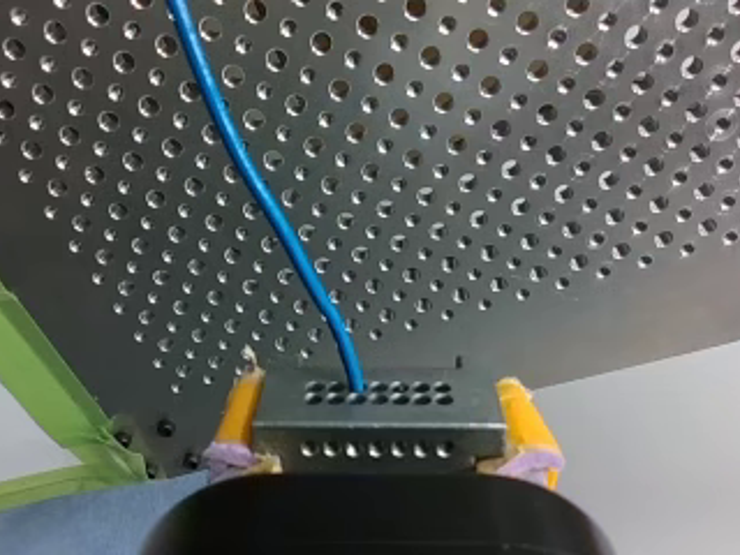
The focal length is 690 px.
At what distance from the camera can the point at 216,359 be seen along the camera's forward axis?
38.0 centimetres

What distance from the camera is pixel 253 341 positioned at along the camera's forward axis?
14.52 inches

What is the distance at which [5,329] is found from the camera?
366 mm

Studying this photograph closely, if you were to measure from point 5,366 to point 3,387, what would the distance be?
0.056 feet

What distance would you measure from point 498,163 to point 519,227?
0.116 feet

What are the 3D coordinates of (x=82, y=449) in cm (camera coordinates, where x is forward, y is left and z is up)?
(41.8, 17.3, -10.4)

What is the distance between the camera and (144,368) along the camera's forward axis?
0.38 metres

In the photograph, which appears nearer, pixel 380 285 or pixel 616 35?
pixel 616 35

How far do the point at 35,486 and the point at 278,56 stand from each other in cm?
32.0

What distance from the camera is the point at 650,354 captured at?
1.211 feet

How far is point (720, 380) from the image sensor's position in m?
0.41

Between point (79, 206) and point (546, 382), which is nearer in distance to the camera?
point (79, 206)

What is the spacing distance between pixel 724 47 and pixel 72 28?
25.8 cm

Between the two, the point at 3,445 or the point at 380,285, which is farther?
the point at 3,445

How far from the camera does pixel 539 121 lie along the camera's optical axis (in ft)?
0.98

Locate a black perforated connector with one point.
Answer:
(375, 426)

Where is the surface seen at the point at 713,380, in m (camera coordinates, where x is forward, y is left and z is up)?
(0.411, -0.203, -0.061)

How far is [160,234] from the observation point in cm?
33.2
